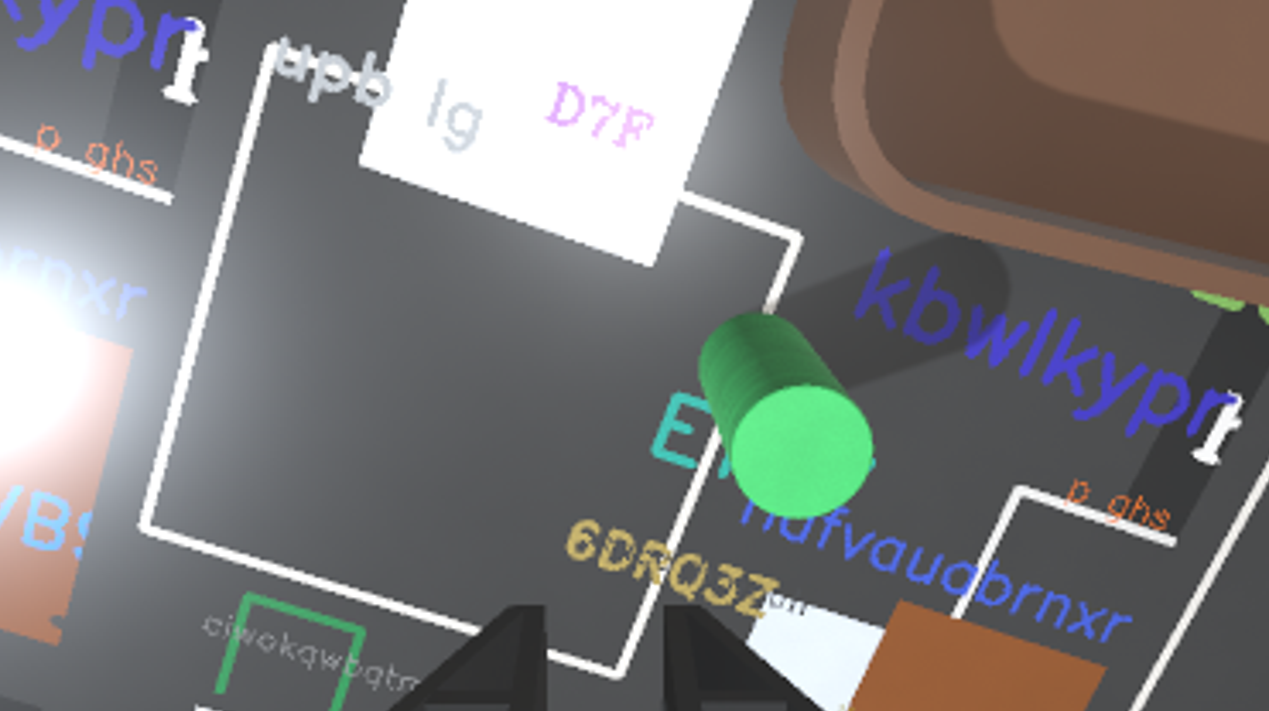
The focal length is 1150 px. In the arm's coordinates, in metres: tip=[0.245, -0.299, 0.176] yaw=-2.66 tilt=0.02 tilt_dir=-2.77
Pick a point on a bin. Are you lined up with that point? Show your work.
Bin: pixel (1157, 5)
Where the gripper would land: (584, 248)
Offset right in the image ≈ 0.166 m
Offset up in the image ≈ 0.069 m
Image right, in the arm's axes = (cos(yaw), sin(yaw)) = (cos(-2.66), sin(-2.66)) = (-0.886, -0.463)
Image up, in the arm's axes = (-sin(yaw), cos(yaw)) = (0.463, -0.886)
Move = offset right · image right + offset up · image up = 0.166 · (-0.886, -0.463) + 0.069 · (0.463, -0.886) = (-0.115, -0.138) m
New position = tip + move = (0.245, -0.299) + (-0.115, -0.138) = (0.130, -0.437) m
Distance to move = √((-0.115)² + (-0.138)²) = 0.180 m
Lined up (within 0.02 m)? 0.180 ≥ 0.02, so no
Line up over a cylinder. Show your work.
Cylinder: pixel (785, 418)
Where the gripper would land: (584, 248)
Offset right in the image ≈ 0.048 m
Offset up in the image ≈ -0.029 m
Image right, in the arm's axes = (cos(yaw), sin(yaw)) = (cos(-2.66), sin(-2.66)) = (-0.886, -0.463)
Image up, in the arm's axes = (-sin(yaw), cos(yaw)) = (0.463, -0.886)
Move = offset right · image right + offset up · image up = 0.048 · (-0.886, -0.463) + (-0.029) · (0.463, -0.886) = (-0.056, 0.003) m
New position = tip + move = (0.245, -0.299) + (-0.056, 0.003) = (0.189, -0.296) m
Distance to move = √((-0.056)² + 0.003²) = 0.056 m
Lined up before moving (within 0.02 m)? 0.056 ≥ 0.02, so no
